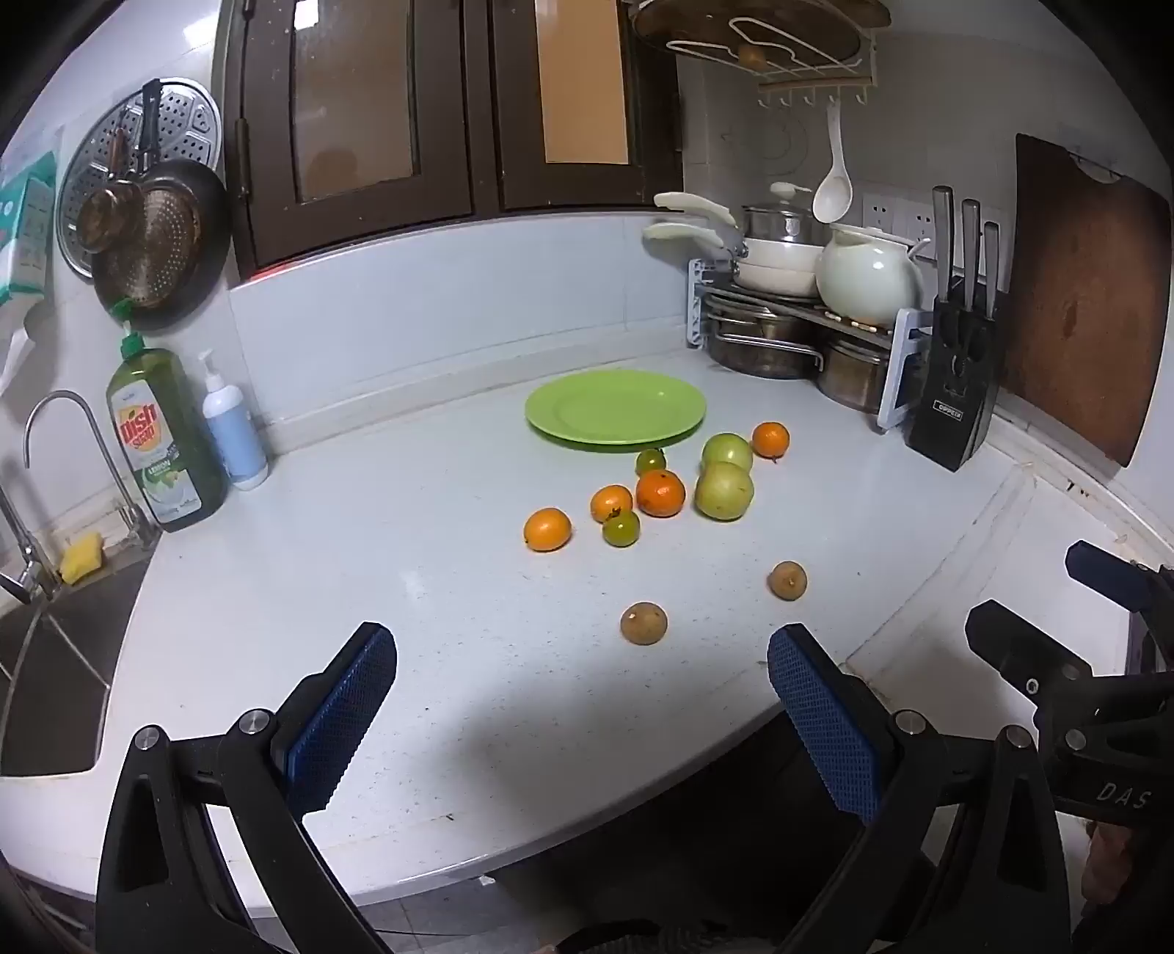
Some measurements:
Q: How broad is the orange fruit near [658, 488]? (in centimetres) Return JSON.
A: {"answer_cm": 4.2}
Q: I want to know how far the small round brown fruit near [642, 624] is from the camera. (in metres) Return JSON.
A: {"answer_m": 0.270}
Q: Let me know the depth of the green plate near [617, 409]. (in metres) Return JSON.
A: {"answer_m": 0.561}
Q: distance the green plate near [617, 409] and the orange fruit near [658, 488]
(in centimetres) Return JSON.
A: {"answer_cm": 21.8}
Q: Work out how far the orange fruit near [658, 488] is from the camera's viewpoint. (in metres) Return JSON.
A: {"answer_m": 0.370}
